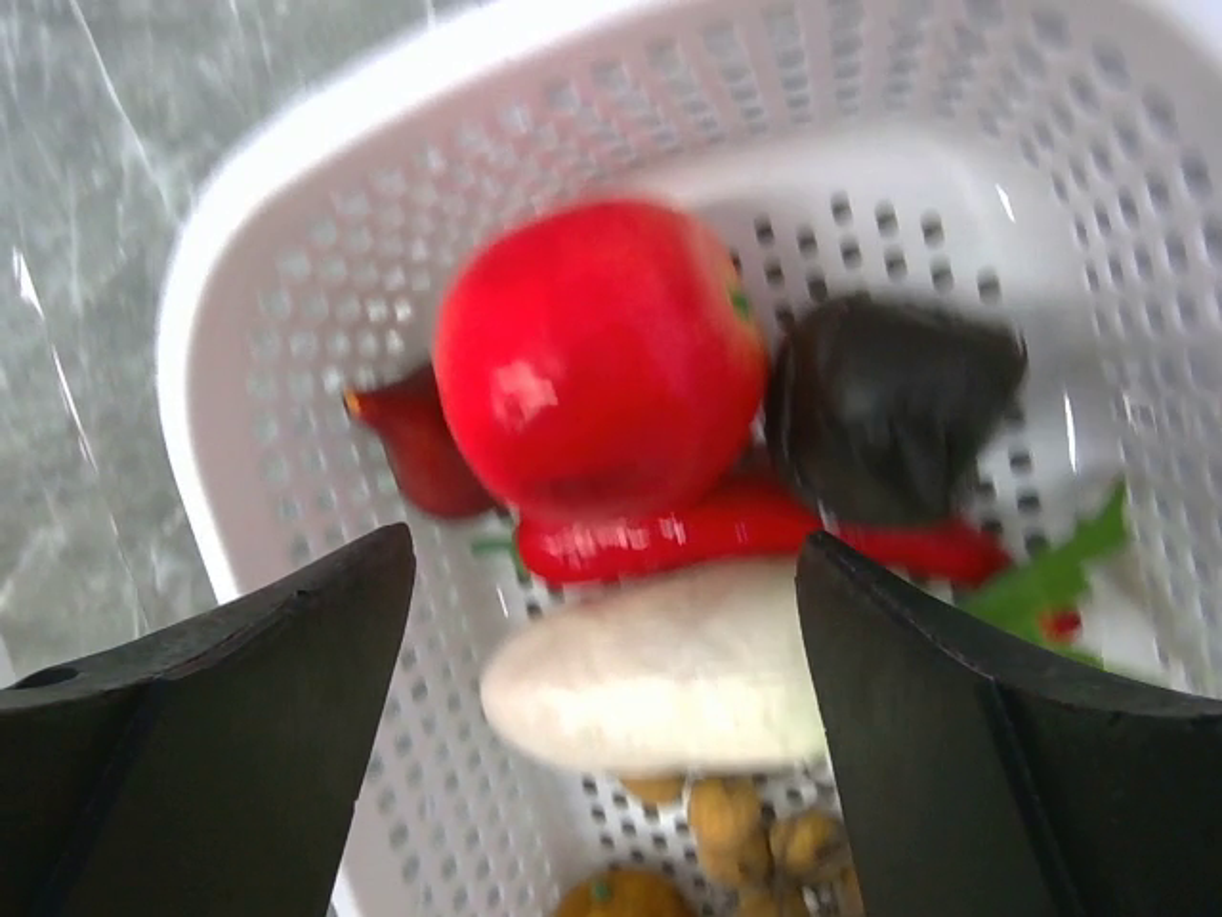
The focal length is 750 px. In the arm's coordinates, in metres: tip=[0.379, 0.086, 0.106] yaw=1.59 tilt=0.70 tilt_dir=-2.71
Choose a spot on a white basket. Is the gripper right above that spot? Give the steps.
White basket: at (990, 153)
Going straight down, the gripper lands at: (645, 503)
Offset right in the image ≈ 0.072 m
Offset up in the image ≈ 0.082 m
Image right, in the arm's axes = (cos(yaw), sin(yaw)) = (cos(1.59), sin(1.59)) = (-0.019, 1.000)
Image up, in the arm's axes = (-sin(yaw), cos(yaw)) = (-1.000, -0.019)
Move = offset right × image right + offset up × image up = 0.072 × (-0.019, 1.000) + 0.082 × (-1.000, -0.019) = (-0.083, 0.070) m
Target = tip + move = (0.379, 0.086) + (-0.083, 0.070) = (0.296, 0.156) m
Distance to move = √((-0.083)² + 0.070²) = 0.109 m
Lined up (within 0.02 m)? 0.109 ≥ 0.02, so no
